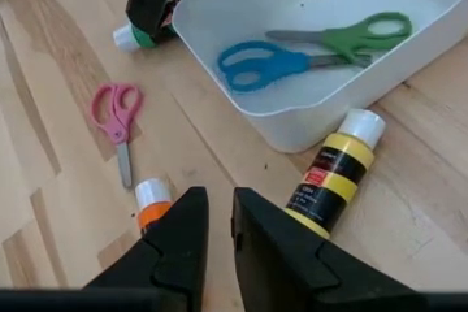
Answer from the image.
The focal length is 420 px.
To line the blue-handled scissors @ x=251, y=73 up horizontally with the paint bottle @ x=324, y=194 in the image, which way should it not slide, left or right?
left

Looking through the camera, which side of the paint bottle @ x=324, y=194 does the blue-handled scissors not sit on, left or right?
right

